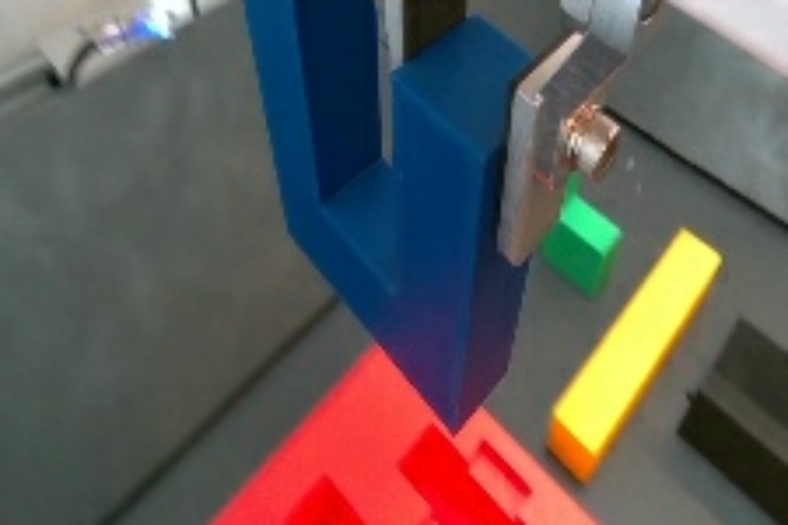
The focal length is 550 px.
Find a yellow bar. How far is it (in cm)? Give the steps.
Location: (607, 386)
Edges: (561, 457), (703, 244)
Span in pixels = sqrt((703 - 561)^2 + (457 - 244)^2) = 256 px
True span: about 20.0 cm
Distance = focal length * true span / span in pixels = 550 * 20.0 / 256 = 43.0 cm
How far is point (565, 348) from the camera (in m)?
0.473
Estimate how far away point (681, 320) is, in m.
0.442
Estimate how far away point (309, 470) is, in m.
0.356
